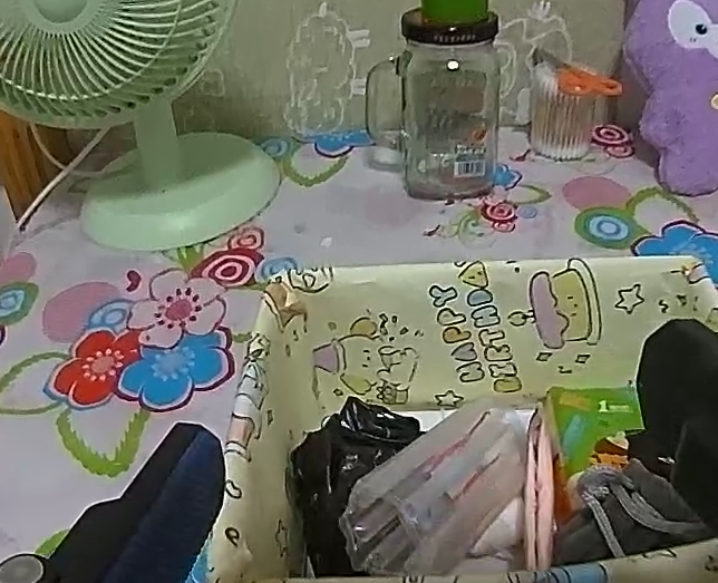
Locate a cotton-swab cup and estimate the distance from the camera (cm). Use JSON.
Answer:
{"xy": [563, 118], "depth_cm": 55.3}

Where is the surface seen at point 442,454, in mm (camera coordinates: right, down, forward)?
(28, 57, 234)

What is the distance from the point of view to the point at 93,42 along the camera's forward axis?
0.370 meters

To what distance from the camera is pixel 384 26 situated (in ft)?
1.930

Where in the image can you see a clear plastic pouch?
[429,492]

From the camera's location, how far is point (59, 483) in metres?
0.334

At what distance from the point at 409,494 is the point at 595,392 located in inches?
5.45

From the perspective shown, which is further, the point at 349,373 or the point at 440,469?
the point at 349,373

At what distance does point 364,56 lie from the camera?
60.5 centimetres

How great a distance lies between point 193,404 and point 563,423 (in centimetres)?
20.2

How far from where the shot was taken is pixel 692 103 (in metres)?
0.488

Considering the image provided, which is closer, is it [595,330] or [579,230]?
[595,330]

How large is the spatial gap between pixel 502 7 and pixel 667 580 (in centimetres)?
53.0

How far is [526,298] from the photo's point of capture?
11.65 inches

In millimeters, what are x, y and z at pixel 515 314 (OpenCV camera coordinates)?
(70, 11, 301)

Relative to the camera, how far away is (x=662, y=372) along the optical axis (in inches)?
3.59

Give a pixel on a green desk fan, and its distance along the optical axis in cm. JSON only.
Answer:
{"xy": [95, 12], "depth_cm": 35.8}

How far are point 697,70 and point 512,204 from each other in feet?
0.628

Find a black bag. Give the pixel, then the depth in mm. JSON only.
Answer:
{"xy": [340, 447], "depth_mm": 261}

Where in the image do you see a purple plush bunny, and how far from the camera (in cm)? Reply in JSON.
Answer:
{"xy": [714, 74], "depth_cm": 48.1}

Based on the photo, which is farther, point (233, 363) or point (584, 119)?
point (584, 119)

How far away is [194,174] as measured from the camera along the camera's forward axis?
21.68 inches
